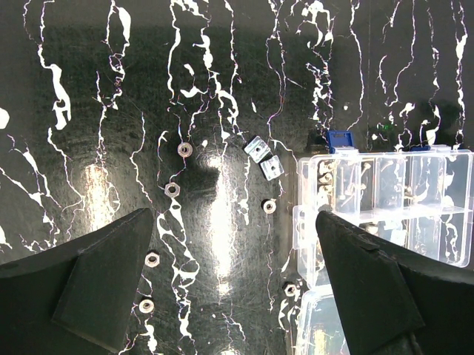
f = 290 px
Measured left/right from the fingertips, the small round nut seen at <147, 306> sits 8.5cm to the left.
The z-distance from the camera to the small round nut seen at <147, 306> is 27.4cm.
